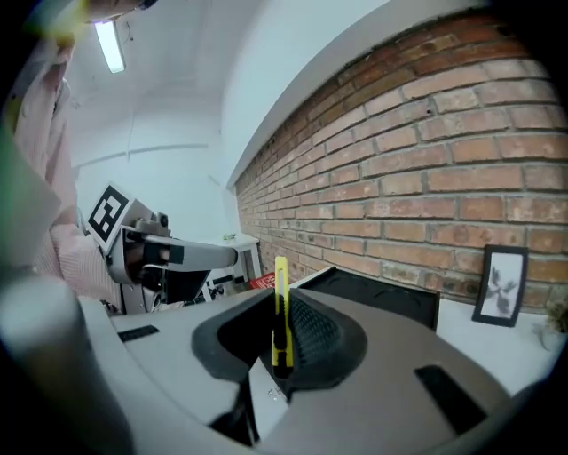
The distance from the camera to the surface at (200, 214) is 163 centimetres.
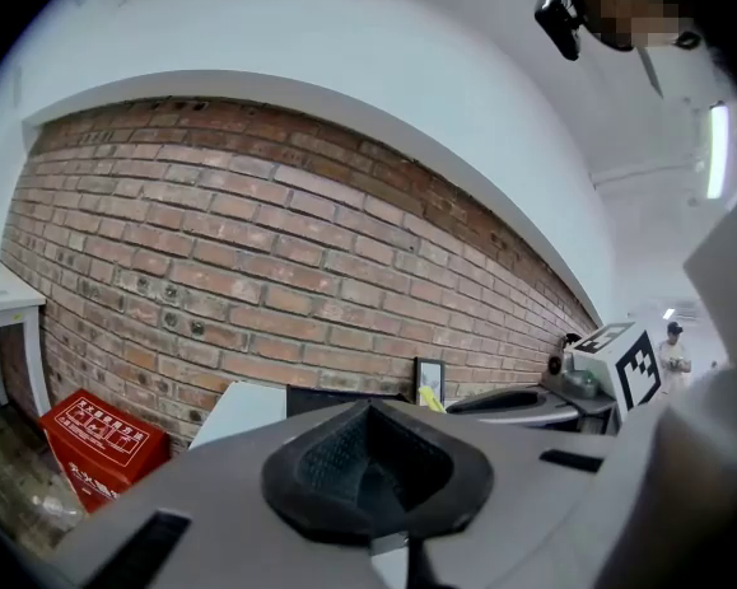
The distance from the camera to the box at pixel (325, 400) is 30 centimetres.
